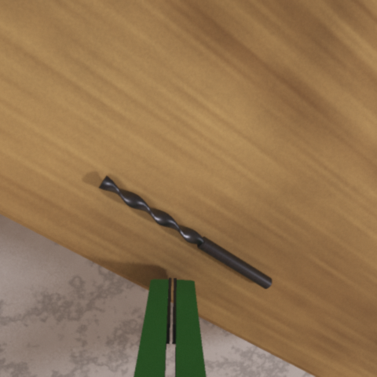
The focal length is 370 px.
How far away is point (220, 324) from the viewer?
0.448 ft

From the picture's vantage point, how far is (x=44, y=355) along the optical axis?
93.0 cm

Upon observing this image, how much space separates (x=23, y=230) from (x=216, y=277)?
2.630 feet

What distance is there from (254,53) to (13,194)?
8.3 centimetres

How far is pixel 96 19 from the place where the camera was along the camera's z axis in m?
0.10

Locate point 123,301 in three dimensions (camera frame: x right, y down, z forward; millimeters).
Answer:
(-163, 286, 933)

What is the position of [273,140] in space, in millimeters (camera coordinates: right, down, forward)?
(27, -15, 121)

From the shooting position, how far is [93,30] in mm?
101

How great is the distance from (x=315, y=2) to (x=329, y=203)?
2.51 inches

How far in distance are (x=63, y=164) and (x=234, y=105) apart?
5.4 cm

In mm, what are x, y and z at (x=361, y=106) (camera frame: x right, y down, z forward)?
(56, -27, 124)

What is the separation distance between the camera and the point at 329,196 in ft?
0.43

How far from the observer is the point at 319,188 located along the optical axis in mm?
129

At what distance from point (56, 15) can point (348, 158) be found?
100 millimetres

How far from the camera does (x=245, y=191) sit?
4.86 inches

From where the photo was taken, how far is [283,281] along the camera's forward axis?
5.38 inches

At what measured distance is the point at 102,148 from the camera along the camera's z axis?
110 mm
